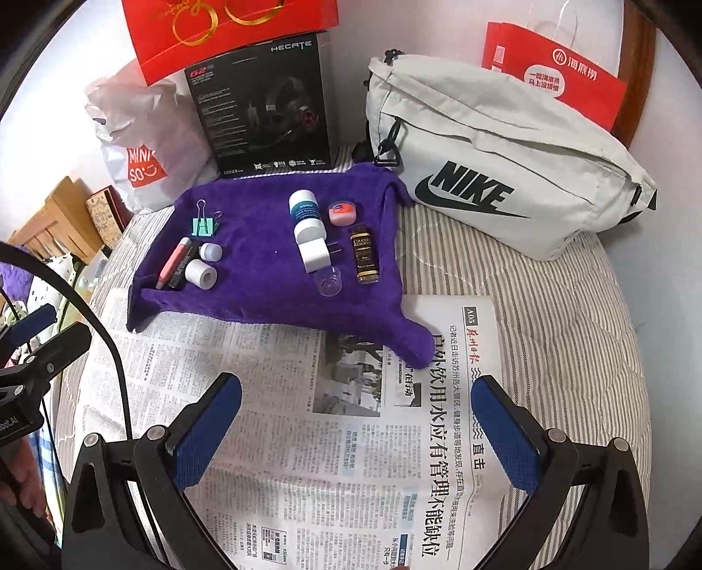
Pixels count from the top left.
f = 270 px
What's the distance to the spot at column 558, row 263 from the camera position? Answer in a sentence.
The spot at column 558, row 263 appears at a camera distance of 29.5cm.
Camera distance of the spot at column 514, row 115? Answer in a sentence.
The photo places the spot at column 514, row 115 at a depth of 22.5cm.
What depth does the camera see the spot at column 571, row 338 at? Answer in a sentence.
By my estimate, the spot at column 571, row 338 is 23.9cm from the camera.
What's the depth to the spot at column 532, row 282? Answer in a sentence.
The spot at column 532, row 282 has a depth from the camera of 28.1cm.
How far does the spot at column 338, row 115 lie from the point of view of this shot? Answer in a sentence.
The spot at column 338, row 115 is at a depth of 40.0cm.
